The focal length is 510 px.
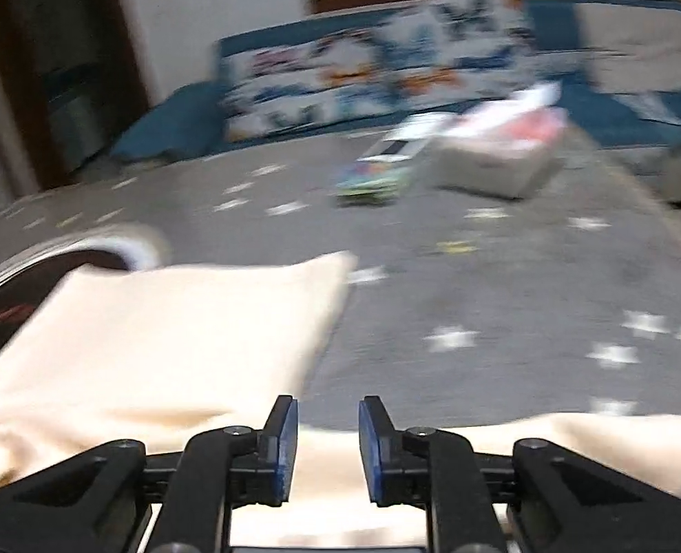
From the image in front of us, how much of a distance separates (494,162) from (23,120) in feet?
8.889

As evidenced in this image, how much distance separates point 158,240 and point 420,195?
0.266m

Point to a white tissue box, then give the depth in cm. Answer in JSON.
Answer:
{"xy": [498, 151], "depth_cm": 42.7}

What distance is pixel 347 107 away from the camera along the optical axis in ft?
5.982

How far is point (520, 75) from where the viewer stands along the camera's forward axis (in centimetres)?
183.8

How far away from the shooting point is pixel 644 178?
1.484 m

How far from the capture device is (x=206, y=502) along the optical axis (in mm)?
68

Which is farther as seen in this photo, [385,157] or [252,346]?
[385,157]

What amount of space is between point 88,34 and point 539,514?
423.5 cm

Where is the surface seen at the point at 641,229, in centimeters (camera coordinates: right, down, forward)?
(24.7, -3.9, 36.8)

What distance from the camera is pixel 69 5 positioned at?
10.278 ft

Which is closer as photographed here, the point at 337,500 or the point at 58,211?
the point at 337,500

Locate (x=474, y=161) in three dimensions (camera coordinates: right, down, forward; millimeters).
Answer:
(121, -104, 444)

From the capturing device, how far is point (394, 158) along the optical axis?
529 millimetres

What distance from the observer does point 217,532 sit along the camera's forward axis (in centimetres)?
6.0

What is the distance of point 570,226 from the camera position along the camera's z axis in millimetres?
391

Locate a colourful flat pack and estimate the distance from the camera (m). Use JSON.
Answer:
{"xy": [374, 171], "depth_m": 0.507}

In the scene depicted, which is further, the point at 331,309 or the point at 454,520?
the point at 331,309

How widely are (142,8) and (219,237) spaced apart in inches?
81.12
